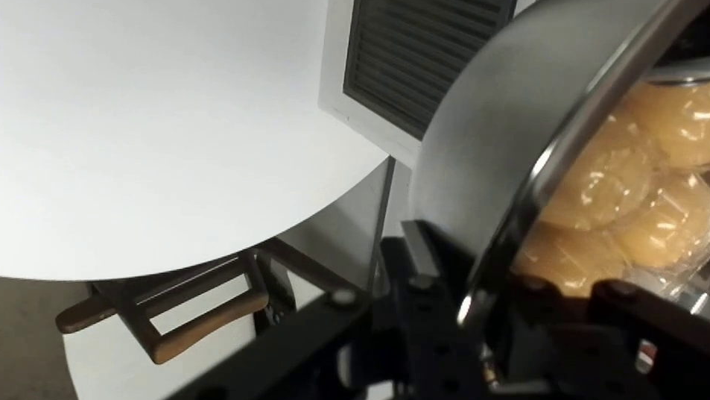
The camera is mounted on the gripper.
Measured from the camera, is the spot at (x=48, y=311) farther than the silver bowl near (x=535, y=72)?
yep
